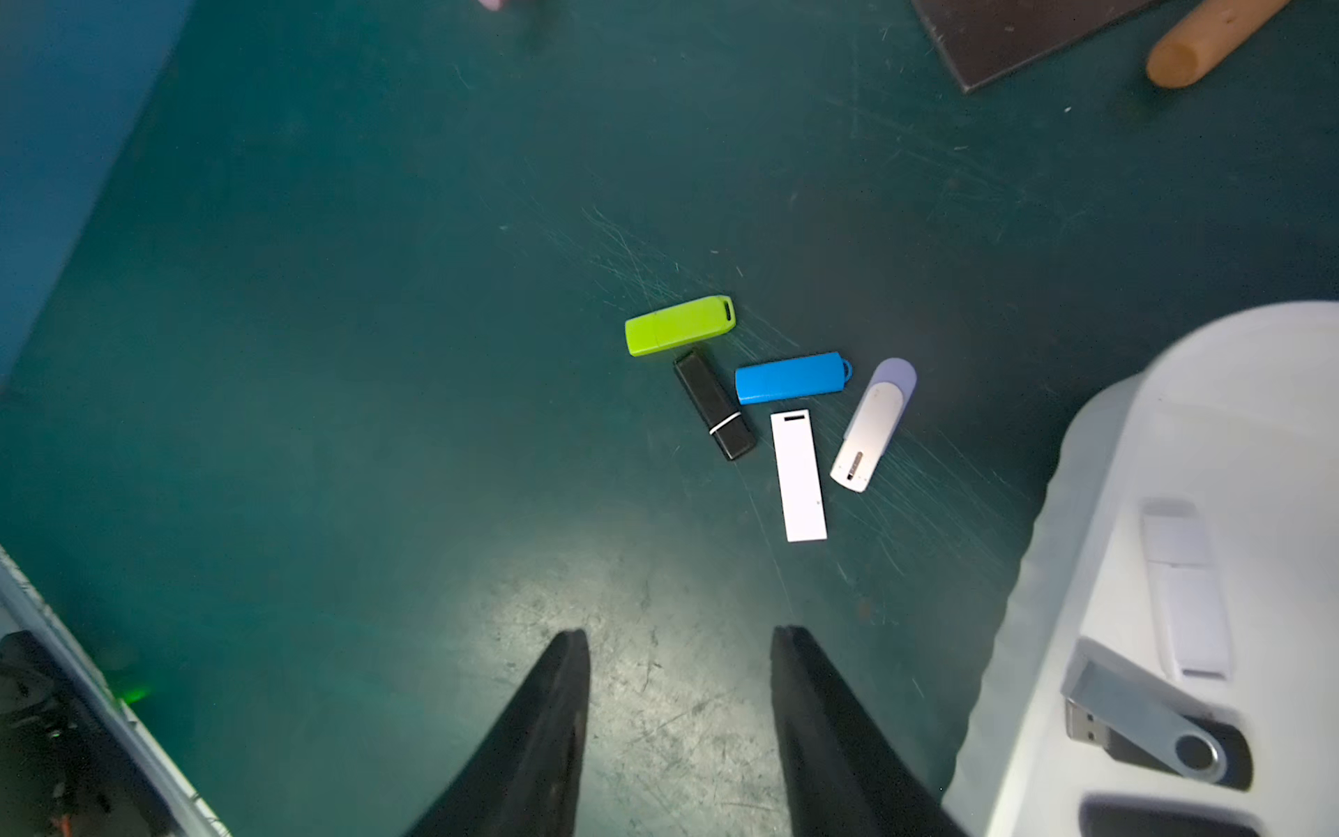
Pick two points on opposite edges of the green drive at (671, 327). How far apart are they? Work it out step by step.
Real size ≈ 5.9 cm
Opposite edges: (626, 341), (734, 310)
Size in the image = sqrt((734 - 626)^2 + (341 - 310)^2) = 112 px
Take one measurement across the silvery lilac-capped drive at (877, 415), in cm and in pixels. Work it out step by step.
Real size ≈ 6.2 cm
Opposite edges: (844, 486), (904, 360)
Size in the image = sqrt((904 - 844)^2 + (486 - 360)^2) = 140 px
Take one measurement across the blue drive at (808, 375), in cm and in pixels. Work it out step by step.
Real size ≈ 5.5 cm
Opposite edges: (736, 387), (851, 369)
Size in the image = sqrt((851 - 736)^2 + (387 - 369)^2) = 116 px
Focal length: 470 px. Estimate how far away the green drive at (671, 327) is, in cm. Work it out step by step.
Depth = focal length * real size / size in the image = 470 * 5.9 / 112 = 24.8 cm
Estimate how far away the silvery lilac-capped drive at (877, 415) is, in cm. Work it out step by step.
Depth = focal length * real size / size in the image = 470 * 6.2 / 140 = 20.8 cm
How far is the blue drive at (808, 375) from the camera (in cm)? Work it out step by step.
Depth = focal length * real size / size in the image = 470 * 5.5 / 116 = 22.3 cm
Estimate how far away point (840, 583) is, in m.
0.217
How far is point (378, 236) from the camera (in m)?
0.315
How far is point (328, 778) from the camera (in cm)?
26.3
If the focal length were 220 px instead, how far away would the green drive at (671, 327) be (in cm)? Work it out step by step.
Depth = focal length * real size / size in the image = 220 * 5.9 / 112 = 11.6 cm
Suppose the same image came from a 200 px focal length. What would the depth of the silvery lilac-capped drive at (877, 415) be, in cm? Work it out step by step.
Depth = focal length * real size / size in the image = 200 * 6.2 / 140 = 8.9 cm
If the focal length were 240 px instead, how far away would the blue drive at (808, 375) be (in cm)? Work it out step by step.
Depth = focal length * real size / size in the image = 240 * 5.5 / 116 = 11.4 cm
